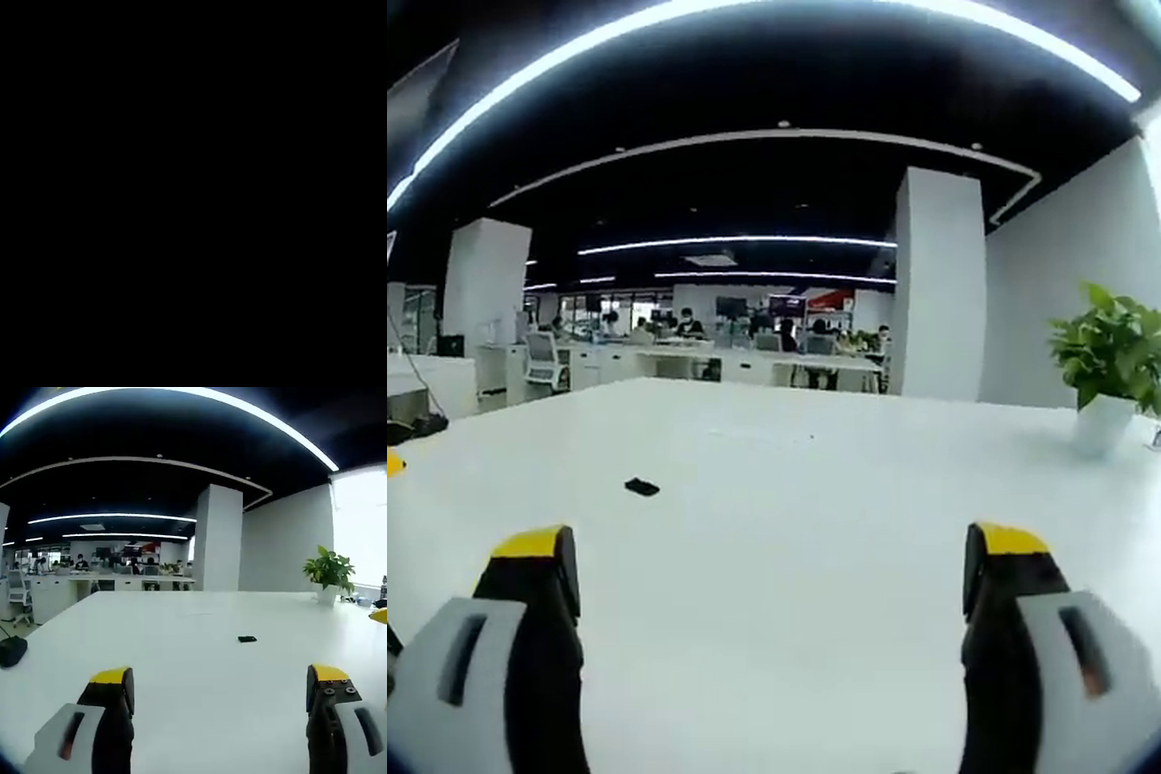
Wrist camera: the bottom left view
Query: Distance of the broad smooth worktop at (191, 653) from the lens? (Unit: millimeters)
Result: 285
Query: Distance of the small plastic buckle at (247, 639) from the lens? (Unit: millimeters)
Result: 351
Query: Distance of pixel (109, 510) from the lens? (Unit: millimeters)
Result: 4402
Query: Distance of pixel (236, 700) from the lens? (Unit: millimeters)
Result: 161
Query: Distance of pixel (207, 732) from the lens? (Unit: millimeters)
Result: 115
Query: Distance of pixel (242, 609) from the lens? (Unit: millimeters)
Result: 640
